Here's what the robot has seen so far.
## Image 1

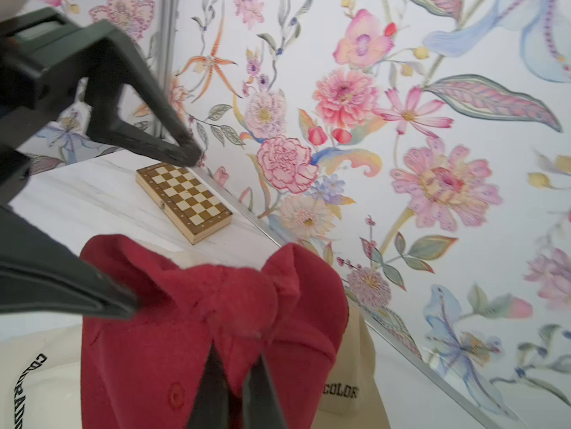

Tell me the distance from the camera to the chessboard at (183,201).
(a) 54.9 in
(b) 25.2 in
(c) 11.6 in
b

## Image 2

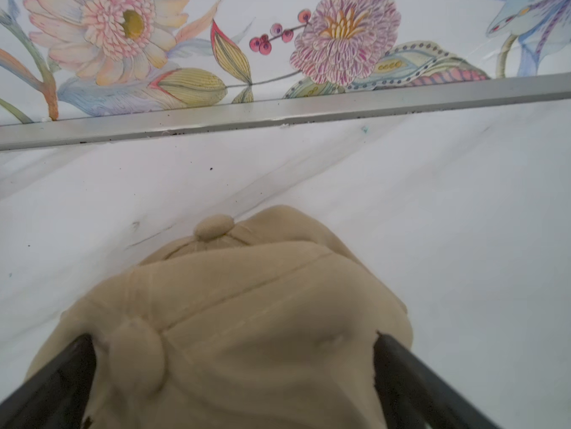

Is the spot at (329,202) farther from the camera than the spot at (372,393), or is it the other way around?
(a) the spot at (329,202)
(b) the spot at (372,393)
a

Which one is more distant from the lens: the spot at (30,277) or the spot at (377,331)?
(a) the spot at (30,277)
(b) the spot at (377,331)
a

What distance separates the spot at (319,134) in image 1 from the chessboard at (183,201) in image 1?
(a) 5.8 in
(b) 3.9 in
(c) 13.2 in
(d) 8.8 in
c

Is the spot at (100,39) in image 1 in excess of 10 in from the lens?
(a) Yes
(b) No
b

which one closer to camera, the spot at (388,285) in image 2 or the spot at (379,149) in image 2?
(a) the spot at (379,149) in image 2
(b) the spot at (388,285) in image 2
b

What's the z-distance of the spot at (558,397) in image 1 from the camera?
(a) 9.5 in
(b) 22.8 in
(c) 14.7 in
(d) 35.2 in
b

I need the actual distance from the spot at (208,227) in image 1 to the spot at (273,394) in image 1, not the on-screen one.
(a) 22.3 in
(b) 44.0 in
a

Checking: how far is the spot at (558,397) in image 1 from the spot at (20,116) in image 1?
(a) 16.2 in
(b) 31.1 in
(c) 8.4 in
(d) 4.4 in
b

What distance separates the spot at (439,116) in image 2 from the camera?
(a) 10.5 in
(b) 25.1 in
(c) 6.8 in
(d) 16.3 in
a

